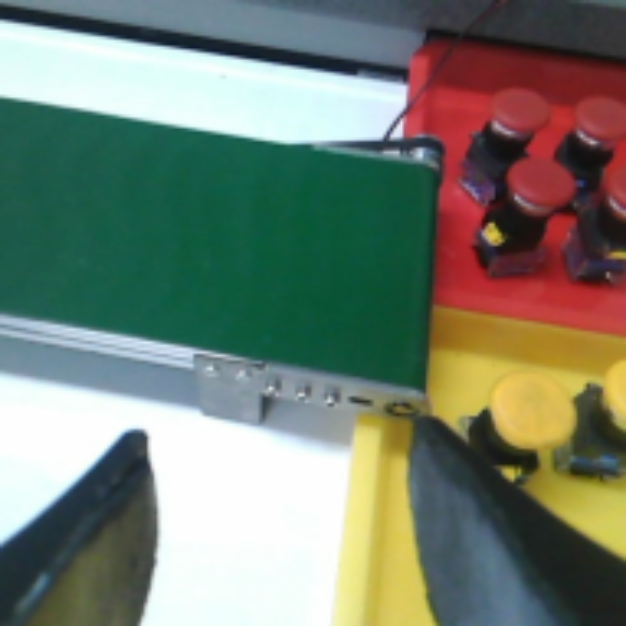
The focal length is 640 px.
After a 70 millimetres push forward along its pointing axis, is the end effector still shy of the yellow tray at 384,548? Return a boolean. True
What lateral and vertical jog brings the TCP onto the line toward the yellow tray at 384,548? Right: 50 millimetres, then down: 160 millimetres
